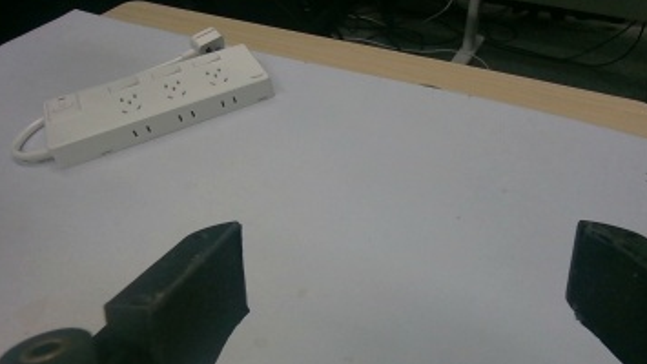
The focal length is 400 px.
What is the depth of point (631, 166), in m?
0.346
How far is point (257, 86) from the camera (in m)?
0.413
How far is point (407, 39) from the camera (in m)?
1.777
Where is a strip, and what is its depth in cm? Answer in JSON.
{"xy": [155, 102], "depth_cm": 39.0}
